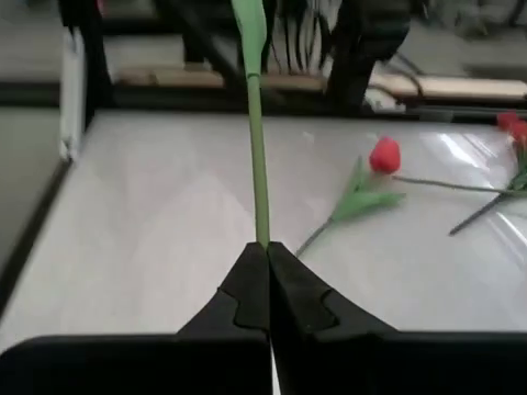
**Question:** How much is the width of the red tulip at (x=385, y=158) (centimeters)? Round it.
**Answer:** About 3 centimeters.

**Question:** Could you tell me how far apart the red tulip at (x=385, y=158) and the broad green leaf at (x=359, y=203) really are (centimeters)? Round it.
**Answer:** About 8 centimeters.

